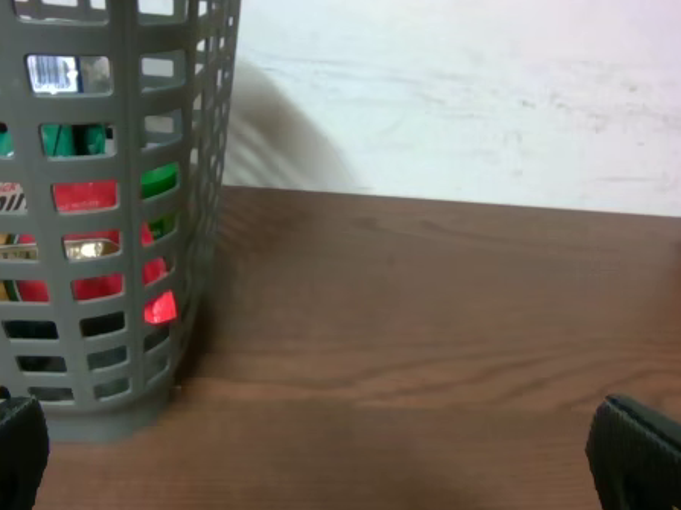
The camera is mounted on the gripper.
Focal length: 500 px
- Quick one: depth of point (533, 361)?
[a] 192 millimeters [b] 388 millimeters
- b
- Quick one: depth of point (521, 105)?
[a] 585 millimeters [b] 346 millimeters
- a
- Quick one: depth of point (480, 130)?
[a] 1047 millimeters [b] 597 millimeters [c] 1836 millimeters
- b
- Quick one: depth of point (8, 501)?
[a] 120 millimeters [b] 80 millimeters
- b
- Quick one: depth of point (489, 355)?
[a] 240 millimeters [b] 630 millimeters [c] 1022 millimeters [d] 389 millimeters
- d
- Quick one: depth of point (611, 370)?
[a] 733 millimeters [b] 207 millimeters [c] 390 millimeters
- c
